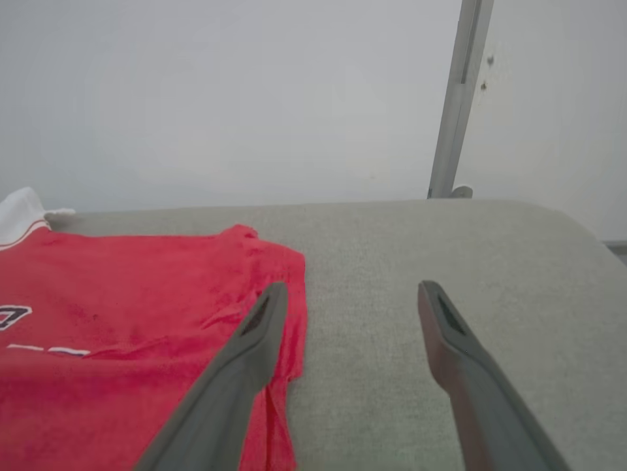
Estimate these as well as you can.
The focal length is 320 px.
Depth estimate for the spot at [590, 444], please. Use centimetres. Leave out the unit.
17.3

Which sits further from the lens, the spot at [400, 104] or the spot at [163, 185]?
spot at [163, 185]

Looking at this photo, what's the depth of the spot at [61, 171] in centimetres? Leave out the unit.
57.8

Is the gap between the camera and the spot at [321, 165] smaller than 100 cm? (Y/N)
Y

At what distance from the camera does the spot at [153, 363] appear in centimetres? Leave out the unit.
21.9

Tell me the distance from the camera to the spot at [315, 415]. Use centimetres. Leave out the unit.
19.9

